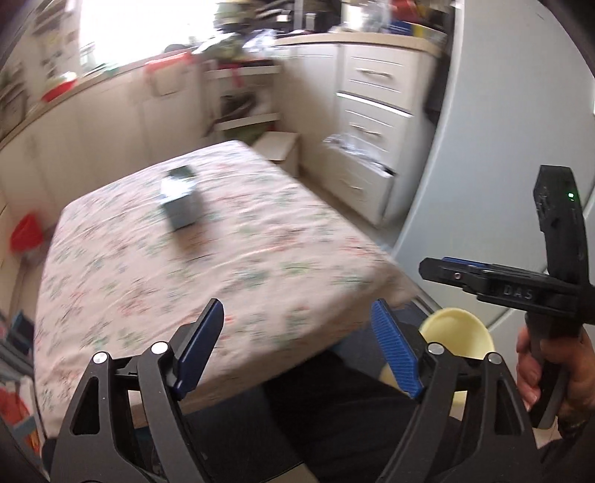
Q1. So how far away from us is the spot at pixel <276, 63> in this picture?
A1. 92.8 centimeters.

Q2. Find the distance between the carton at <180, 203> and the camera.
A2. 28.1 centimeters.

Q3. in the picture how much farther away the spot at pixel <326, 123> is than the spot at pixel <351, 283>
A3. 66.6 centimeters.

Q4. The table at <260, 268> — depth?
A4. 25.4 centimeters.

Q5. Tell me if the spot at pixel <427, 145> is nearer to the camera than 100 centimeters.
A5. Yes.

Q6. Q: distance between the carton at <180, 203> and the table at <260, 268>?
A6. 14.5 centimeters.

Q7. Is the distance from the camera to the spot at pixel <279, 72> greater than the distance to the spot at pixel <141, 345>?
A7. Yes.

